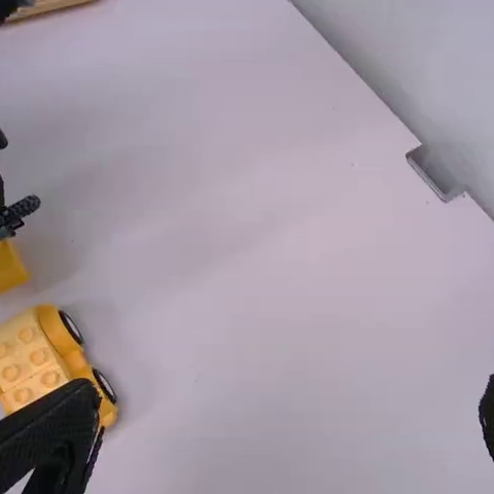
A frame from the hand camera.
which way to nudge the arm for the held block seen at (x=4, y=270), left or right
left
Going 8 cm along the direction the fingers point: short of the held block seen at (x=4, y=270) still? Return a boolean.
True
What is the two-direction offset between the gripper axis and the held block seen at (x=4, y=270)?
Left by 20.0 cm and down by 6.0 cm
